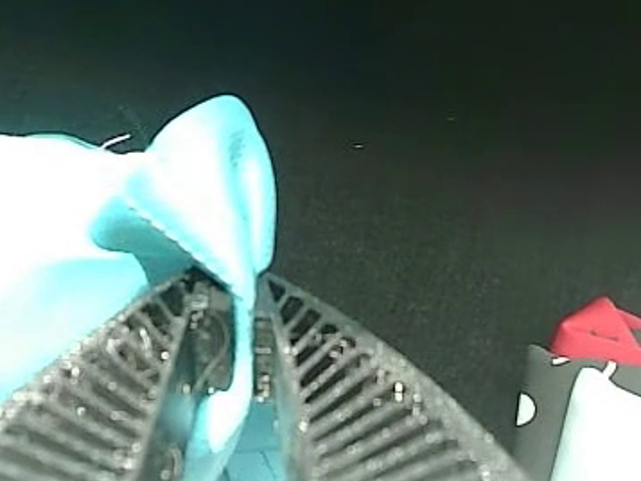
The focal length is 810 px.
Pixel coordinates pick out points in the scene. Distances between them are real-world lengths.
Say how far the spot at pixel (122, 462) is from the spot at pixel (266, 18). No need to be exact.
26 centimetres
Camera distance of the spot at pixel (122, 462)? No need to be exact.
9 centimetres
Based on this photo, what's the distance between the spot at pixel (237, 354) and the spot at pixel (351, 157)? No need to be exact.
19 centimetres
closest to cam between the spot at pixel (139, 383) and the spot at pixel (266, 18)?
the spot at pixel (139, 383)
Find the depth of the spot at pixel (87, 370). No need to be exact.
11 centimetres
